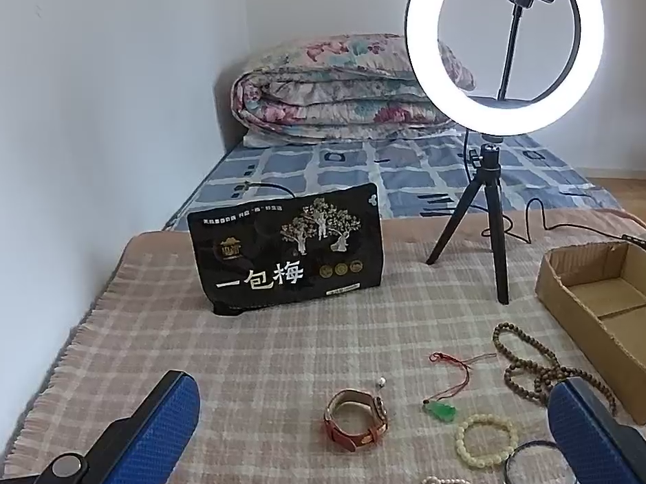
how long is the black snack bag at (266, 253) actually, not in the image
About 23.3 cm.
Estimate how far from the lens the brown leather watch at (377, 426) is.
About 35.7 cm.
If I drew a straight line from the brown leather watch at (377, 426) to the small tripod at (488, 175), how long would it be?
About 33.6 cm.
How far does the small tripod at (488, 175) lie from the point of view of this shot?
About 52.1 cm.
